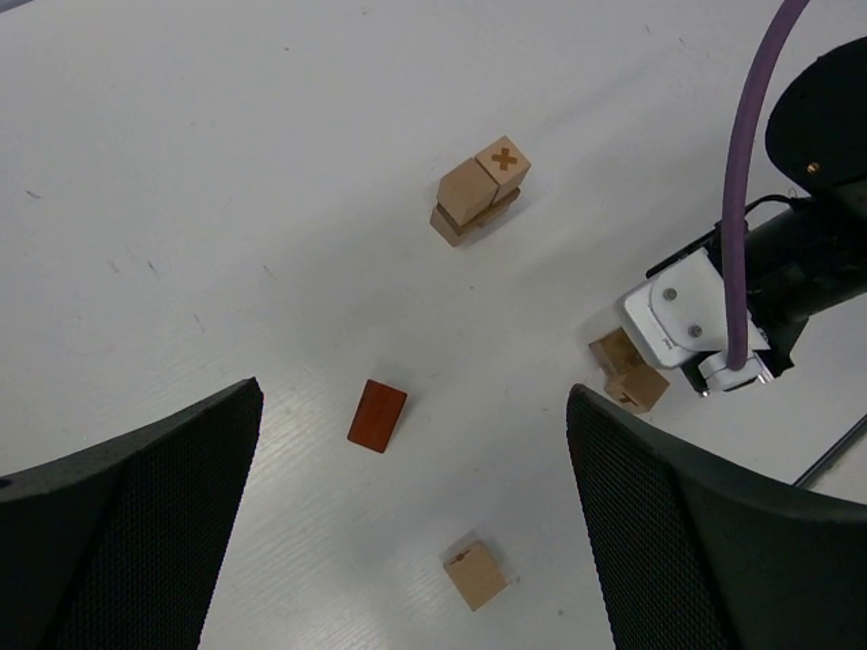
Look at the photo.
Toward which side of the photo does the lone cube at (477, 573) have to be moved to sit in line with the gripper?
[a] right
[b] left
b
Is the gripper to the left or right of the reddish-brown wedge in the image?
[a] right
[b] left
a
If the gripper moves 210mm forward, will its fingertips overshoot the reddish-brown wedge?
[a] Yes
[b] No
a
